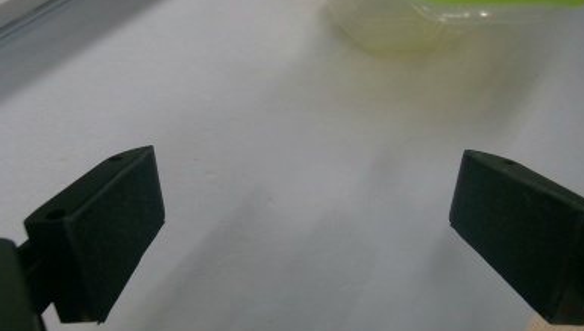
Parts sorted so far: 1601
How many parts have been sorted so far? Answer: So far, 1601 parts have been sorted.
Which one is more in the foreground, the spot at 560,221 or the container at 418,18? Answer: the spot at 560,221
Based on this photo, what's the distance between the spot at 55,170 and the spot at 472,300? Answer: 172 mm
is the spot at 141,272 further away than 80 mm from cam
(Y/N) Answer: Y
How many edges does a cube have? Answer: A cube has 12 edges.
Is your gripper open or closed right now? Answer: It is open.
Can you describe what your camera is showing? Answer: Two black gripper fingers are spread apart above a plain pale grey surface, with part of a clear plastic item with a bright green edge at the top right.
